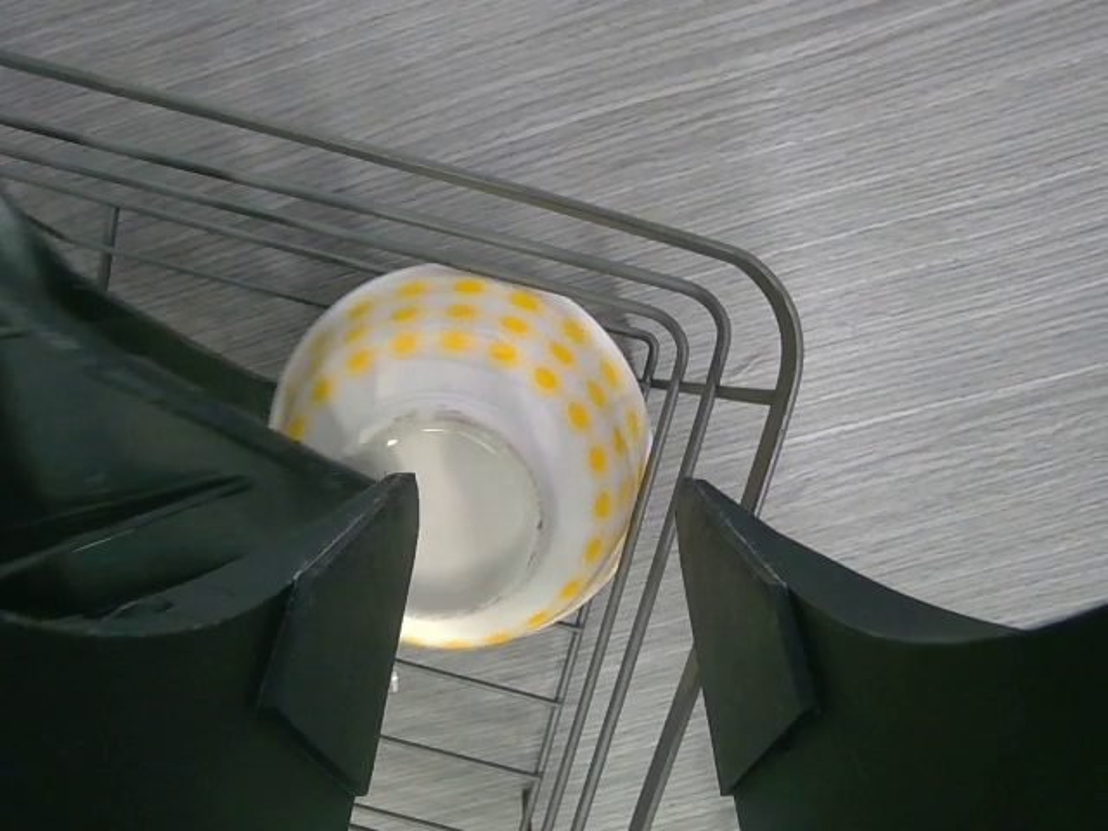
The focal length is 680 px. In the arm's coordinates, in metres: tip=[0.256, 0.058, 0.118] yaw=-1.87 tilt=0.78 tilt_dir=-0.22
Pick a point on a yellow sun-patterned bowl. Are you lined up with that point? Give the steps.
Yellow sun-patterned bowl: pixel (475, 385)
Going straight down, the gripper lands at: (550, 480)
Offset right in the picture ≈ -0.018 m
Offset up in the picture ≈ 0.024 m
Picture right, in the arm's axes = (cos(yaw), sin(yaw)) = (cos(-1.87), sin(-1.87)) = (-0.295, -0.956)
Picture up, in the arm's axes = (-sin(yaw), cos(yaw)) = (0.956, -0.295)
Move = offset right × picture right + offset up × picture up = -0.018 × (-0.295, -0.956) + 0.024 × (0.956, -0.295) = (0.028, 0.010) m
Goal = tip + move = (0.256, 0.058) + (0.028, 0.010) = (0.284, 0.068) m
Length of the move = √(0.028² + 0.010²) = 0.030 m
Lined up (within 0.02 m)? 0.030 ≥ 0.02, so no
